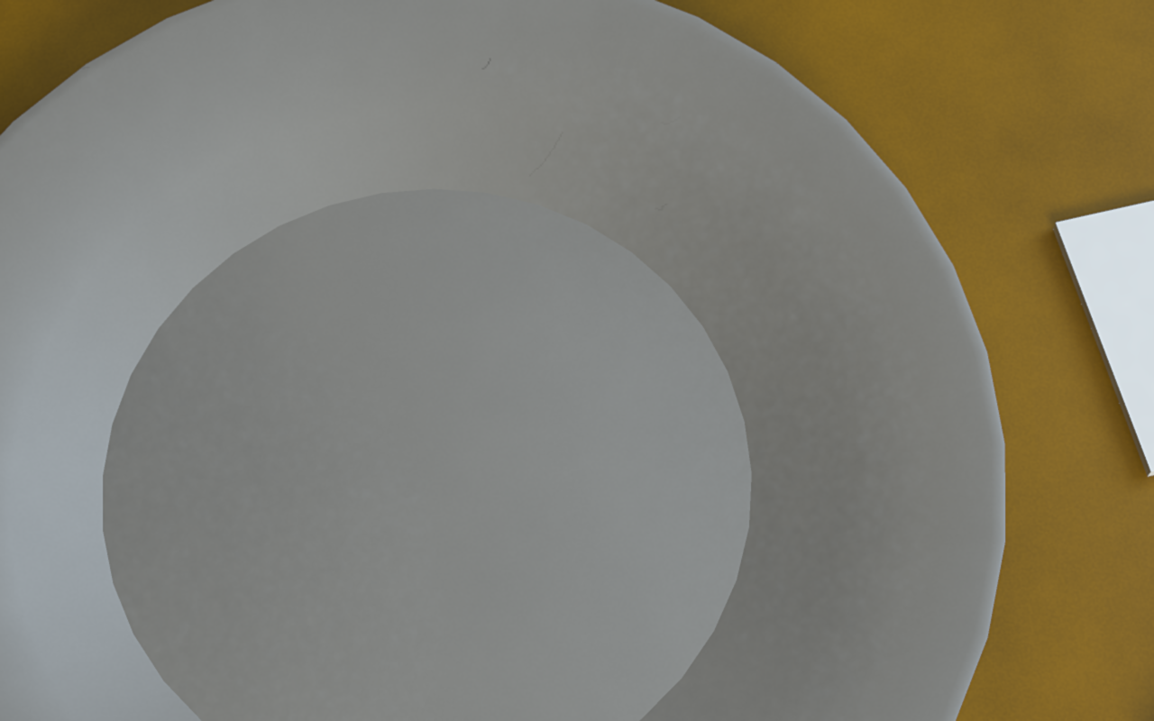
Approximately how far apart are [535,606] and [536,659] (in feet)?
0.039

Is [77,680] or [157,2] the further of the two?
[157,2]

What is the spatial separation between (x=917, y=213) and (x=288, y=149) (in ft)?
0.489

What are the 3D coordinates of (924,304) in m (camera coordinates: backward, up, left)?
(-0.457, 0.013, -0.078)

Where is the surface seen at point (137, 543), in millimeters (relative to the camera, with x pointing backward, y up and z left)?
(-449, -41, 97)

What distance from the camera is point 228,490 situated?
17.90 inches

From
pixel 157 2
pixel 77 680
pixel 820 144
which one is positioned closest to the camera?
pixel 77 680

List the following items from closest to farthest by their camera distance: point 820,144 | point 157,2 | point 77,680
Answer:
point 77,680 < point 820,144 < point 157,2

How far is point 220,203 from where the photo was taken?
48.0cm

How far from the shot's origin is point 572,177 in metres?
0.484

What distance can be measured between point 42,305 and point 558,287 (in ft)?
0.389

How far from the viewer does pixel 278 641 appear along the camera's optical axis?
0.441 m

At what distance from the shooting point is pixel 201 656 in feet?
1.442

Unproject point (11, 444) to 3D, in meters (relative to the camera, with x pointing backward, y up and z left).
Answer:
(-0.452, -0.019, 0.126)

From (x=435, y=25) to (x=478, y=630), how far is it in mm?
148

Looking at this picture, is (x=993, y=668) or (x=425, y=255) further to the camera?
(x=425, y=255)

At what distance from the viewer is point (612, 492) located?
45.5 centimetres

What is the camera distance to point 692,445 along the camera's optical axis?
0.460 m

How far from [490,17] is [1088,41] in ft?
0.493

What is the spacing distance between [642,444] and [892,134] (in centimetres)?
10.4

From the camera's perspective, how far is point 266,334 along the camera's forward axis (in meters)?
0.470

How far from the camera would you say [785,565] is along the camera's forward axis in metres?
0.446
